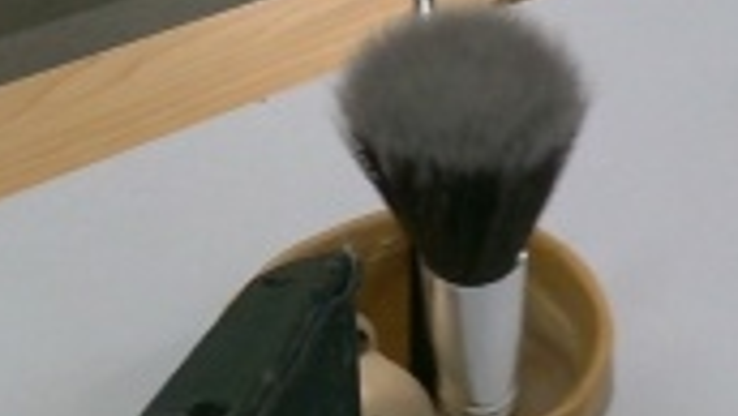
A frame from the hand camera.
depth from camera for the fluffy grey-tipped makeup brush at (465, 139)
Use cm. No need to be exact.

9 cm

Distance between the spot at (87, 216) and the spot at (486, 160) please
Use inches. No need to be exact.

10 in

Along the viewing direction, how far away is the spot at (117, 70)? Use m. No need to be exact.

0.42 m

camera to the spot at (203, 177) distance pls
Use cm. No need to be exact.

33 cm

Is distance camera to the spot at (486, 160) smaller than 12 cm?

Yes

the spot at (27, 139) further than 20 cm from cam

Yes

